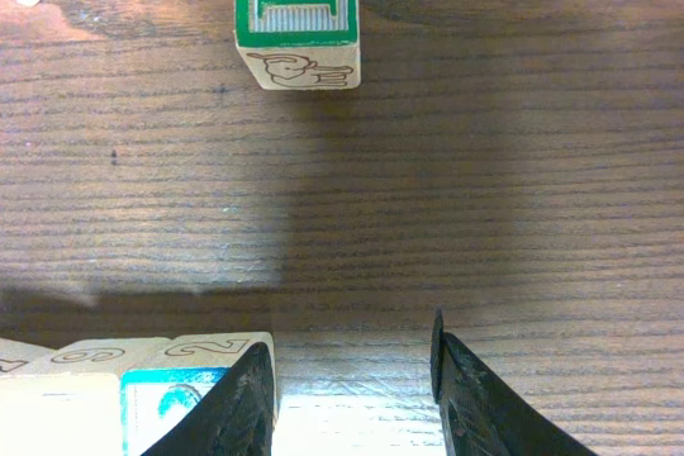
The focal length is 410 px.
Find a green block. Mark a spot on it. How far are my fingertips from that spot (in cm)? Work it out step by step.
Where the fingertips would meet: pixel (343, 377), depth ≈ 9.5 cm
Green block: pixel (298, 37), depth ≈ 9.2 cm
Ahead = object depth - fingertip depth = 9.2 - 9.5 = -0.3 cm
Right of the fingertips ≈ -1.0 cm
Down from the fingertips ≈ -7.7 cm
Total distance = sqrt(ahead^2 + right^2 + down^2) = sqrt((-0.3)^2 + (-1.0)^2 + (-7.7)^2) = 7.8 cm
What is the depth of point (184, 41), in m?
0.12
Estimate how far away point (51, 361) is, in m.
0.10
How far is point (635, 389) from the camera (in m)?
0.12
